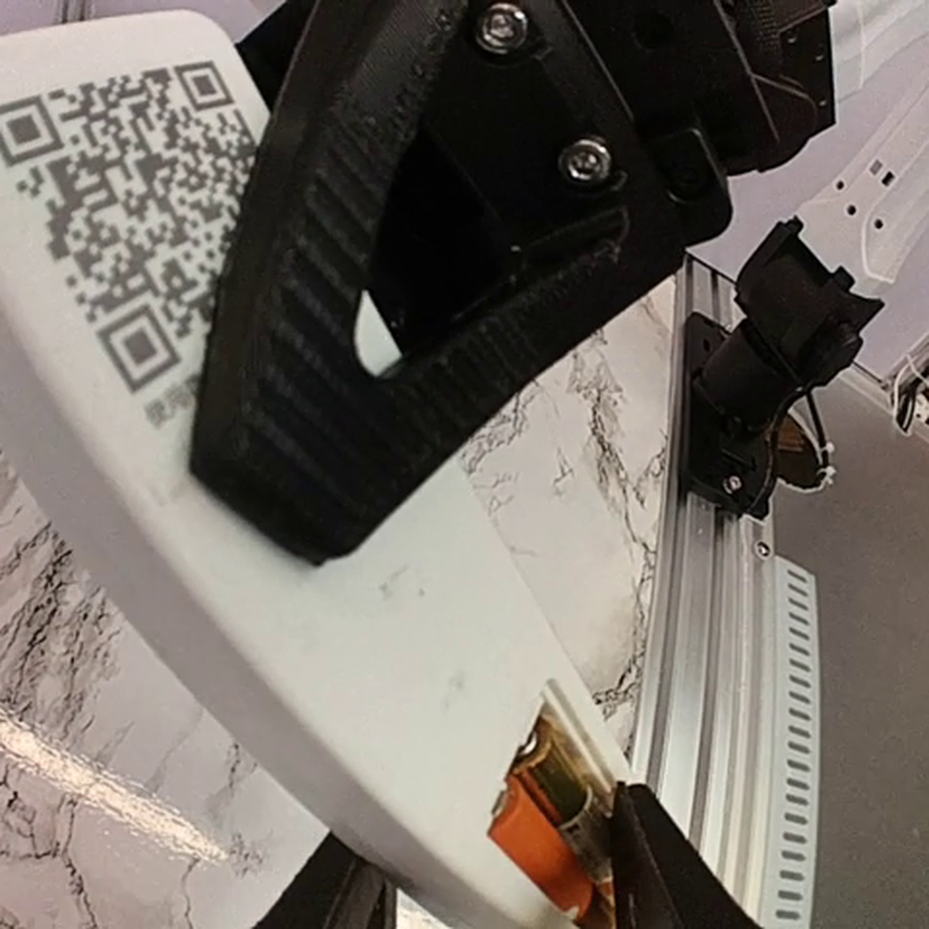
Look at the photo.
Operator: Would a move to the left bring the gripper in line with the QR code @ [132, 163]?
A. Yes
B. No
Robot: A. Yes
